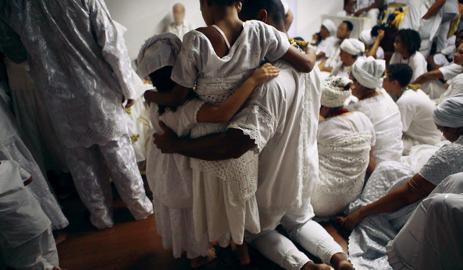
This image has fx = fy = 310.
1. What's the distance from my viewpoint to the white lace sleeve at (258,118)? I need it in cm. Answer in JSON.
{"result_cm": 126.6}
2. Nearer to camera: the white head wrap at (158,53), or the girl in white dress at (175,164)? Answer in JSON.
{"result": "white head wrap"}
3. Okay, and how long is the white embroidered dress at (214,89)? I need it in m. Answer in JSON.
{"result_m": 0.972}
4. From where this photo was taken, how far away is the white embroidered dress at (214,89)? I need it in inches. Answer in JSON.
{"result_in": 49.6}
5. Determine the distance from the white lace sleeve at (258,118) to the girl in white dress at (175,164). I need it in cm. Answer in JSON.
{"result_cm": 49.2}
